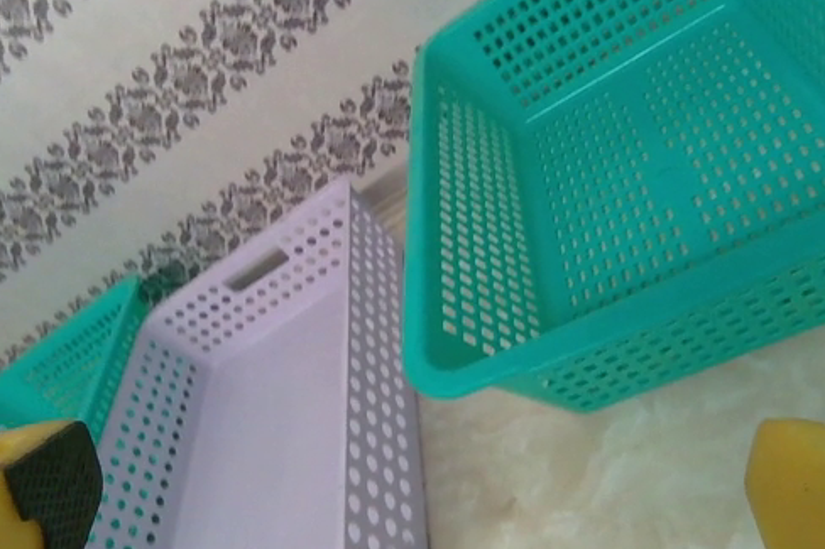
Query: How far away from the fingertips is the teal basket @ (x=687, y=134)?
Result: Looks like 39.6 centimetres.
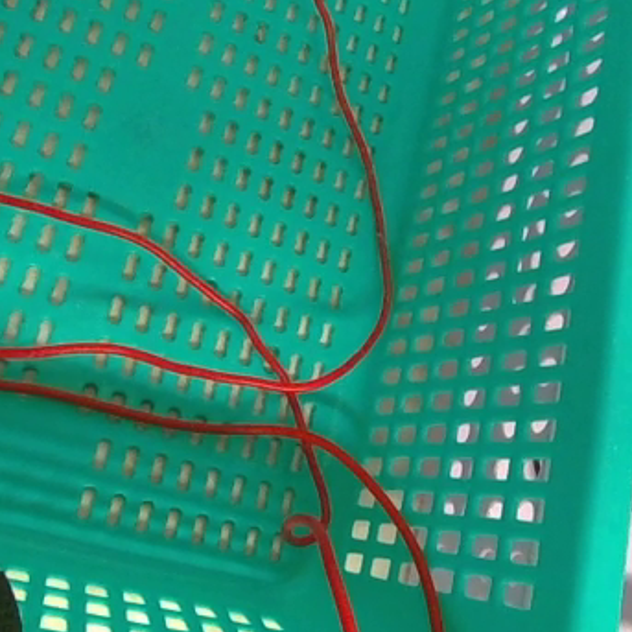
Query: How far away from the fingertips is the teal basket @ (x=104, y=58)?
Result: Looks like 22.2 centimetres.
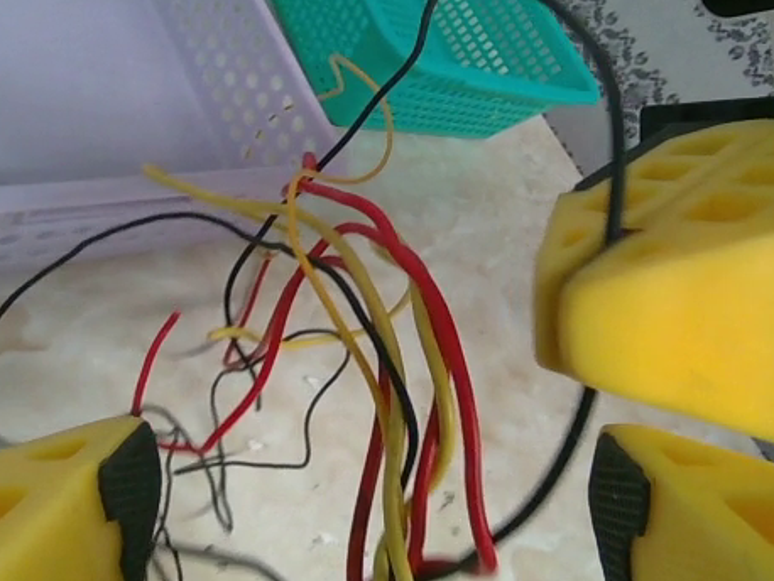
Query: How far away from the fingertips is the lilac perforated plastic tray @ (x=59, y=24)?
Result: Looks like 37.8 centimetres.
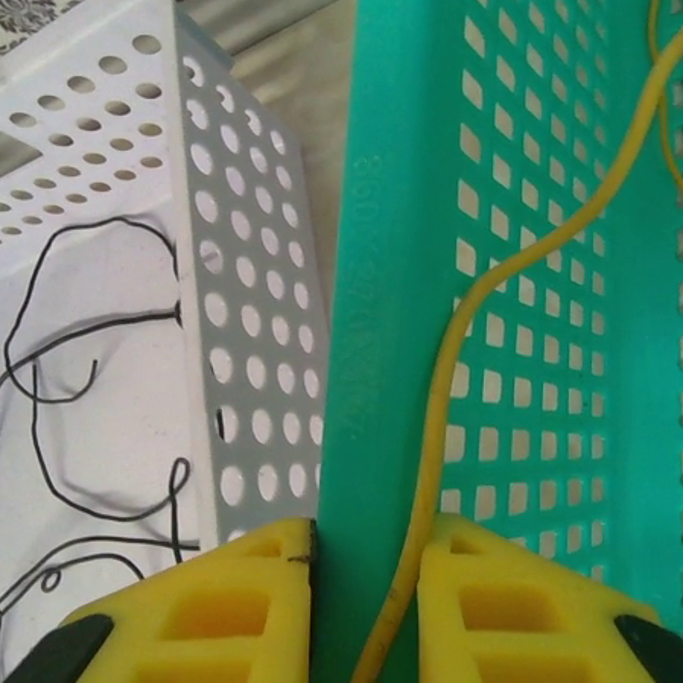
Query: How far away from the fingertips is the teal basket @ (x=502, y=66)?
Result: Looks like 9.0 centimetres.
